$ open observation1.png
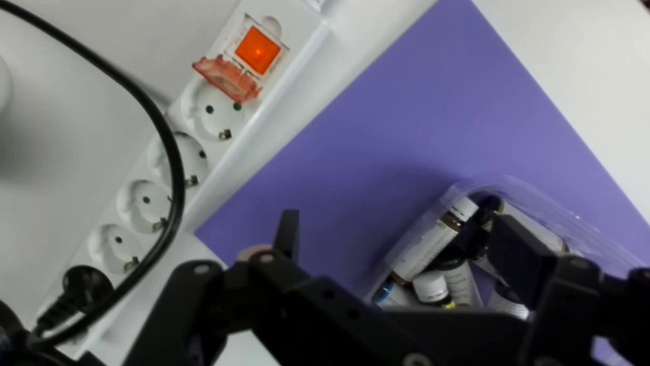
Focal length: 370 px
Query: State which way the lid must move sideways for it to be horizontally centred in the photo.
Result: left
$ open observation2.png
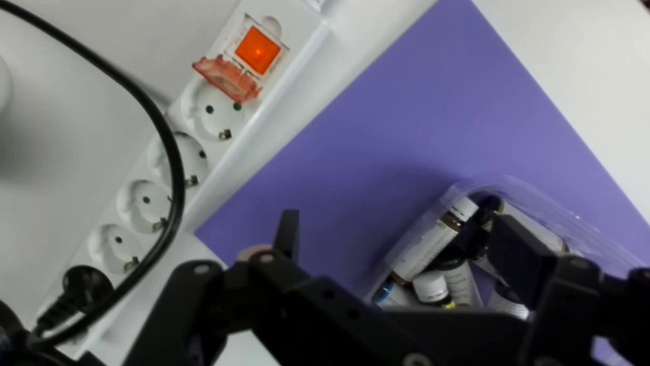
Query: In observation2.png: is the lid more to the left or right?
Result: right
